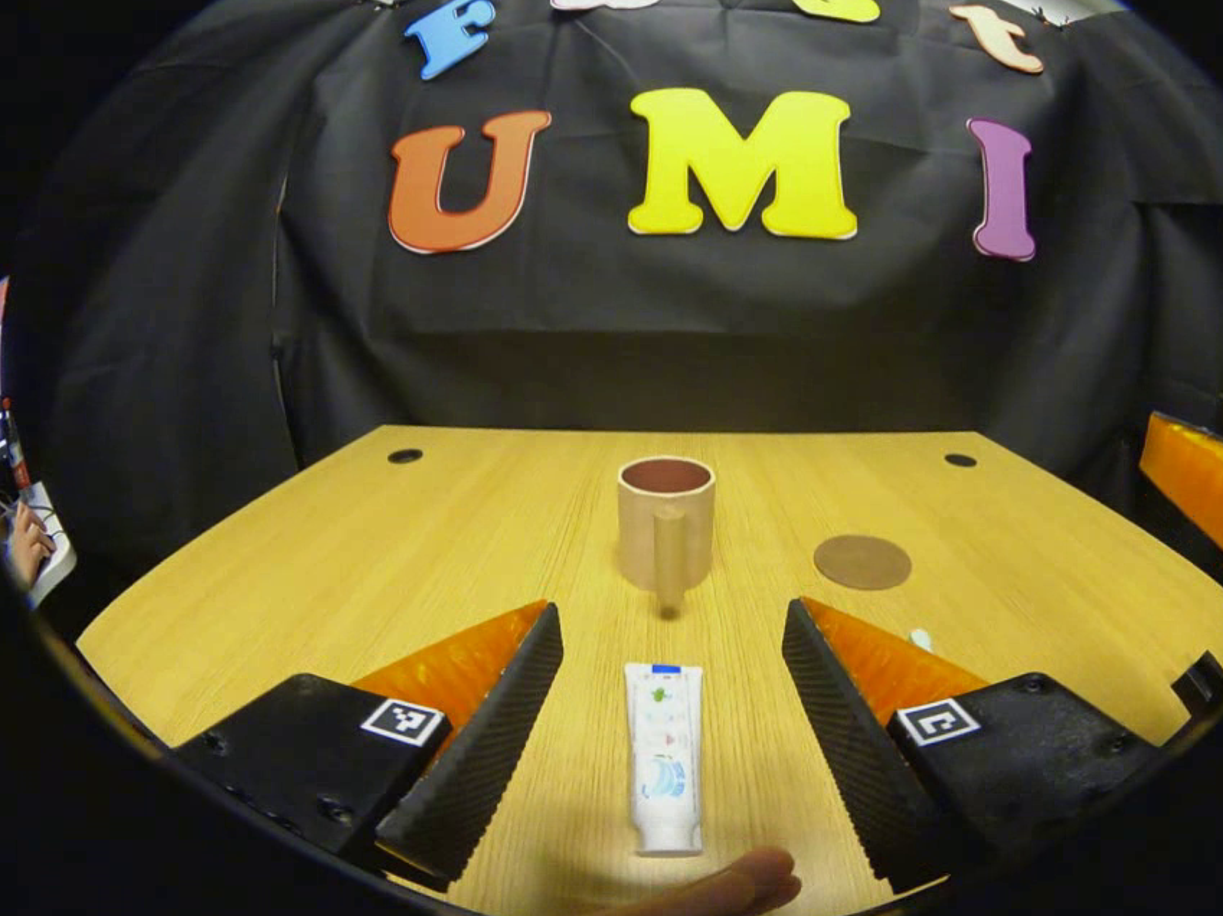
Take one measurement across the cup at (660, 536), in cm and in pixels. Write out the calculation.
True size: about 6.7 cm
Edge pixels: (620, 536), (712, 536)
Apparent size = 712 - 620 = 92 px
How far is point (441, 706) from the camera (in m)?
0.076
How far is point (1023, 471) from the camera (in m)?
0.529
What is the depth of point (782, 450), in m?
0.615
